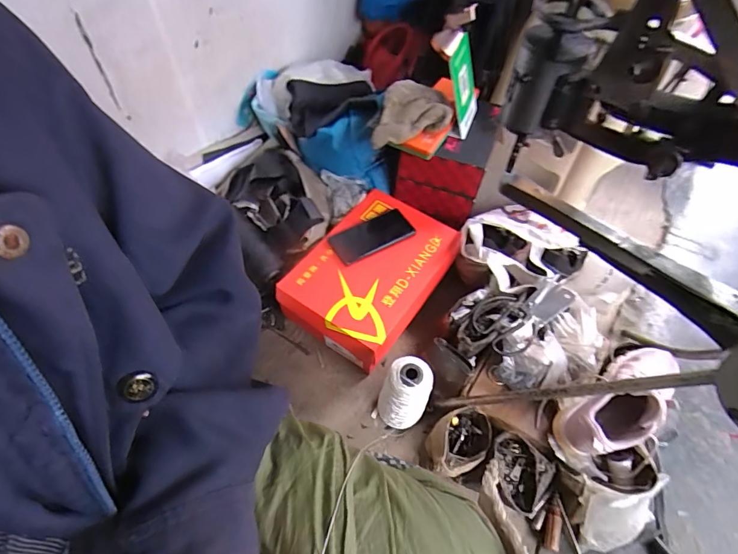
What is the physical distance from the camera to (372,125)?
0.80 meters

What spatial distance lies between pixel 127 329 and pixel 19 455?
6.9 cm

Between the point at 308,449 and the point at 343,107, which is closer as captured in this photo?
the point at 308,449

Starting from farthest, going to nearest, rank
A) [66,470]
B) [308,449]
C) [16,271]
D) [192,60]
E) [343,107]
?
[343,107]
[192,60]
[308,449]
[66,470]
[16,271]

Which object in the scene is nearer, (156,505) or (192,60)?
(156,505)

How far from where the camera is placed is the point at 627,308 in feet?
2.75

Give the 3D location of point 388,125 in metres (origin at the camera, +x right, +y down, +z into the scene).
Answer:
(0.035, -0.265, 0.744)

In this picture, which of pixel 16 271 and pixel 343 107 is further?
pixel 343 107

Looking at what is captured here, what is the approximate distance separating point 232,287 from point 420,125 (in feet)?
1.87

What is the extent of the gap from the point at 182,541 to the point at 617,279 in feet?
2.75

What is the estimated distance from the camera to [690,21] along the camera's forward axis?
0.903 feet

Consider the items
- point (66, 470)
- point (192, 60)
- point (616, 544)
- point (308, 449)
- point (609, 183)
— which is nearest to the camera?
point (66, 470)

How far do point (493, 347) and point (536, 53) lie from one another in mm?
451

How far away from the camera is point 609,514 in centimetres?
57.4

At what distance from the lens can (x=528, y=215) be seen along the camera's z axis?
2.821ft

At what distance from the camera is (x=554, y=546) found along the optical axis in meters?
0.60

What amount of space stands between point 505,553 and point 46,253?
0.34 metres

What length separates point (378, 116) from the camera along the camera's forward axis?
0.80m

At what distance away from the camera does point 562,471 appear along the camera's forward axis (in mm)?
619

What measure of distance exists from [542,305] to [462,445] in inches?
10.51

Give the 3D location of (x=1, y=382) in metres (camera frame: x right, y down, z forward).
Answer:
(-0.147, 0.042, 0.170)

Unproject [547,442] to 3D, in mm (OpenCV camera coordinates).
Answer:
(270, 250, 644)

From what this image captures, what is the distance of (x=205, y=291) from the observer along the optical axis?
29.1 cm
